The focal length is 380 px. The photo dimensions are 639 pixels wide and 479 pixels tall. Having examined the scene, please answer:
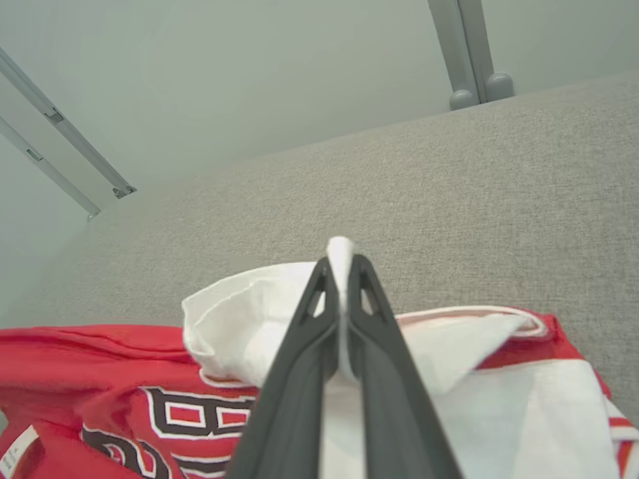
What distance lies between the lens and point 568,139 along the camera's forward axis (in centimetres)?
24.1

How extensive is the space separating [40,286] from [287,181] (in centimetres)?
39.1

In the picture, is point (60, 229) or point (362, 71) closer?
point (362, 71)

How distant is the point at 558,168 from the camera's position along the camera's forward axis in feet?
0.737

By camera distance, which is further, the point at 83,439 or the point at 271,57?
the point at 271,57

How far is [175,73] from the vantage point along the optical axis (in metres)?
0.766

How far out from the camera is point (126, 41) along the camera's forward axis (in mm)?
745

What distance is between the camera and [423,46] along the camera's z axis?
0.583m

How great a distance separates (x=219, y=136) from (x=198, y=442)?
0.770m

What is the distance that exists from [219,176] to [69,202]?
28.38 inches

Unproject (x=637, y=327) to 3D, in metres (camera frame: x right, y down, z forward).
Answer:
(0.127, 0.035, 0.146)

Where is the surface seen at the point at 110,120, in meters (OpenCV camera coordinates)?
(-0.509, -0.292, 0.925)

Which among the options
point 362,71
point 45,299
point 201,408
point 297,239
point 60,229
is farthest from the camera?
point 60,229

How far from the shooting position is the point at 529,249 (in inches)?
7.60

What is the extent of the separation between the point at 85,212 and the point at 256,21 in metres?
0.708

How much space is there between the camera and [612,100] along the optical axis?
0.836 ft

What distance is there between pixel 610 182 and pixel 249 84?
2.184 feet

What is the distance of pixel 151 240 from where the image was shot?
42.4cm

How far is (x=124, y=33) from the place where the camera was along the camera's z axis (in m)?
0.732

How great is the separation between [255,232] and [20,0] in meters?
0.833

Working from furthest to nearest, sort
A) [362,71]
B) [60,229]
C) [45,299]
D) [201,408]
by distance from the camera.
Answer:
[60,229], [362,71], [45,299], [201,408]

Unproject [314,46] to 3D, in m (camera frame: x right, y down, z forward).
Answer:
(-0.008, -0.327, 0.637)

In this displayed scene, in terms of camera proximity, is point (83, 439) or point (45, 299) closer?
point (83, 439)
